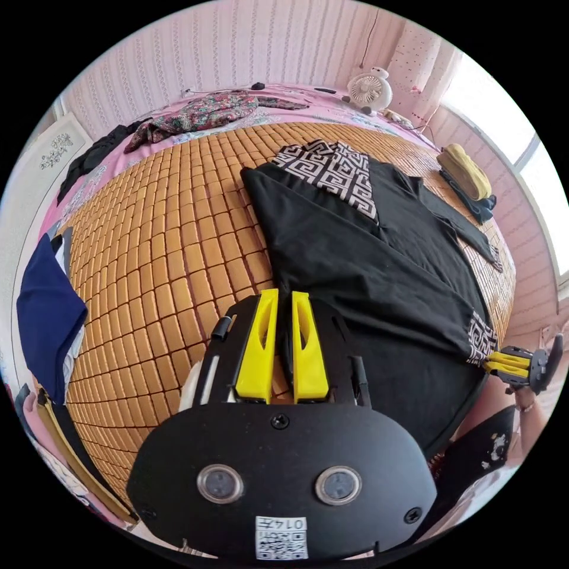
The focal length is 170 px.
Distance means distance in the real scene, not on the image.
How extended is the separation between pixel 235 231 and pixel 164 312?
0.12 meters

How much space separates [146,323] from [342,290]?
0.23 metres

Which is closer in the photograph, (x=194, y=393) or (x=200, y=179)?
(x=194, y=393)

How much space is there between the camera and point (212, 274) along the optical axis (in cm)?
17.1

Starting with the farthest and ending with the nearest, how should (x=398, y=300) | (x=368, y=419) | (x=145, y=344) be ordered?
1. (x=398, y=300)
2. (x=145, y=344)
3. (x=368, y=419)

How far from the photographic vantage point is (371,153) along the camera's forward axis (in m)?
0.30

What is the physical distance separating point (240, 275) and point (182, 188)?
194mm

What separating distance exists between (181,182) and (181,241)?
133 mm

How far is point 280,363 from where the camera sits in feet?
0.49

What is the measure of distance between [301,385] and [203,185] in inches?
11.29

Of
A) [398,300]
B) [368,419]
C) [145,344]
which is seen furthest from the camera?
[398,300]

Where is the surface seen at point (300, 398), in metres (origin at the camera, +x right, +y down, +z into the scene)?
(0.005, 0.045, 0.060)

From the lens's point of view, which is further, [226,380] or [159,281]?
[159,281]

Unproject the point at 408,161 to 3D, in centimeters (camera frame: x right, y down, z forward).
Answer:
(36.4, -38.4, 33.1)

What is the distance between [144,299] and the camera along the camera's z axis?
153 mm

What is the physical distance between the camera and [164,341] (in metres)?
0.14

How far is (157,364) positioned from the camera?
13.4 cm

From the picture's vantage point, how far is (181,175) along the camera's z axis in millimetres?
220

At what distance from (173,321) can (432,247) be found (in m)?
0.39

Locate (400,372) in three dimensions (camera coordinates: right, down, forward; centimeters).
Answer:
(13.2, 9.7, 15.3)

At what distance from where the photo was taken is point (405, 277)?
192 millimetres

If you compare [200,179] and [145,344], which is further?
[200,179]

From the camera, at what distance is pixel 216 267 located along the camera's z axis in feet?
0.57
